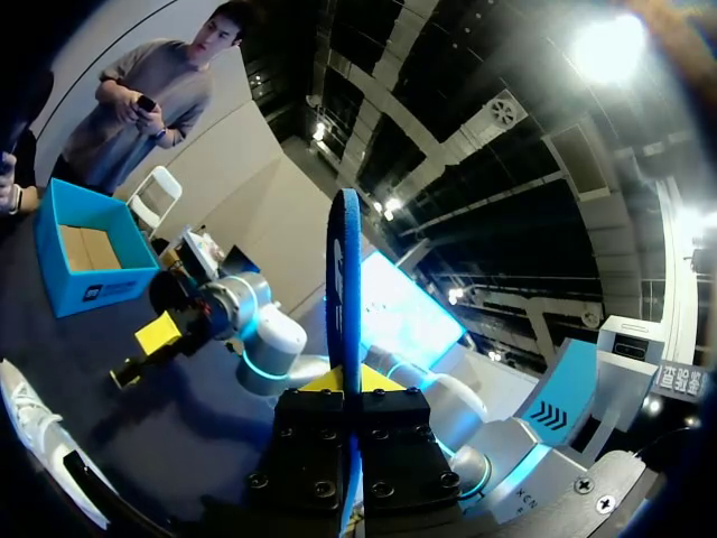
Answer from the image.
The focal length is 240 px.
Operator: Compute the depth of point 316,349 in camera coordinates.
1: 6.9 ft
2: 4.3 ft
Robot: 1: 6.9 ft
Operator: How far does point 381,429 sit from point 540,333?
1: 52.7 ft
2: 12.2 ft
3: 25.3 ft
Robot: 3: 25.3 ft
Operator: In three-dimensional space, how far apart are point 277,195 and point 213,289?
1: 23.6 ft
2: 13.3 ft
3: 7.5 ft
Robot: 3: 7.5 ft
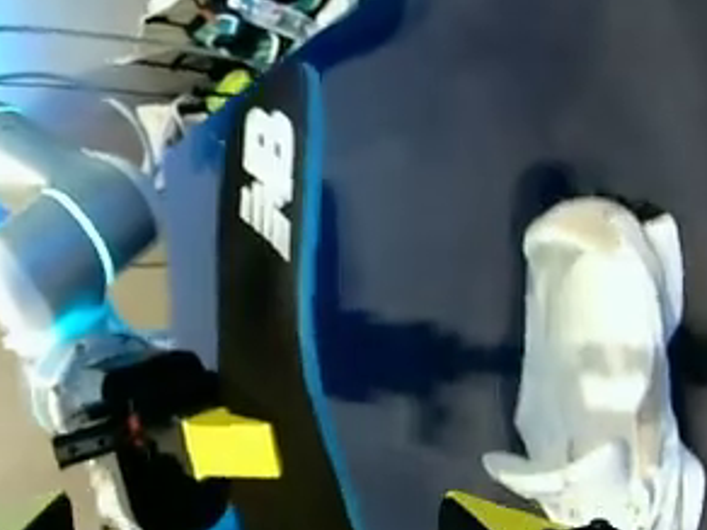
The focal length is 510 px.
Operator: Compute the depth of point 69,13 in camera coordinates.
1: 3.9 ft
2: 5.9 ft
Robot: 2: 5.9 ft
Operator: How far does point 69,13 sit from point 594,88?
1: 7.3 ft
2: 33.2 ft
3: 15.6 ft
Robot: 1: 7.3 ft
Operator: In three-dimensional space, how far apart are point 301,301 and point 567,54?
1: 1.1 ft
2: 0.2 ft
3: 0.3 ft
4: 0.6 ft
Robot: 1: 1.1 ft
